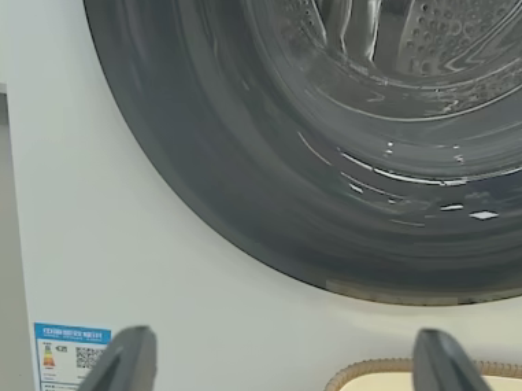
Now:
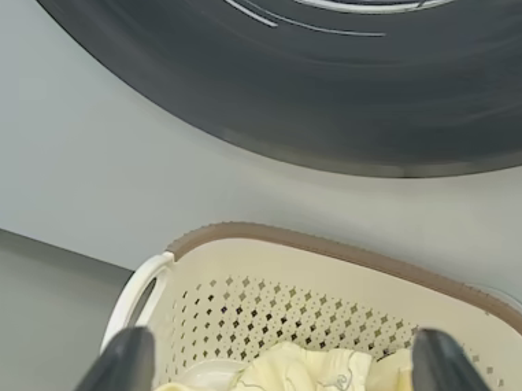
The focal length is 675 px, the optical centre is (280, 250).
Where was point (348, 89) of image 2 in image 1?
[467, 245]
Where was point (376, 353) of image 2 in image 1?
out of view
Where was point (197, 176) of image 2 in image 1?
[317, 332]
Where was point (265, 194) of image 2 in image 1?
[375, 334]
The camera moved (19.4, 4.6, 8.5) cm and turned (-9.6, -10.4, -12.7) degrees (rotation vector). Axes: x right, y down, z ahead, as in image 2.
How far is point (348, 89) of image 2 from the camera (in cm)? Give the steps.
Same point in image 1: (467, 245)
Lens distortion: small
Without the rotation = (467, 245) rotated by (9.6, 10.4, 12.7) degrees = (619, 186)
Parallax in x = 619 - 348 = 271 px
Pixels from centre = 619 - 280 = 339 px
Depth = (focal length * move right - pixels from centre * move ahead) / parallax = (675 * 19.4 - 339 * 8.5) / 271 = (13095 - 2881.5) / 271 = 10213.5 / 271 = 37.7 cm
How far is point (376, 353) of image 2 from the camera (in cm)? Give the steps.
Same point in image 1: out of view, so can't triangulate
Depth by eye ≈ 54.3 cm
